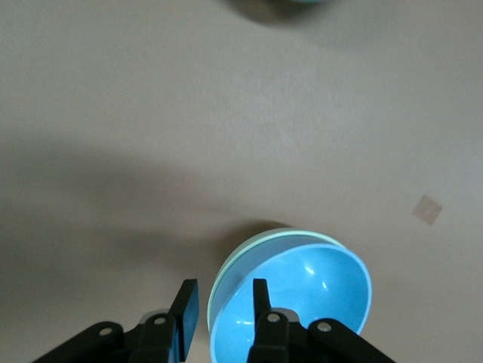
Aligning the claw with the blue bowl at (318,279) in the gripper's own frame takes 7.5 centimetres right and 2.8 centimetres down.
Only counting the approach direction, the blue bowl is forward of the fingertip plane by 8.8 centimetres.
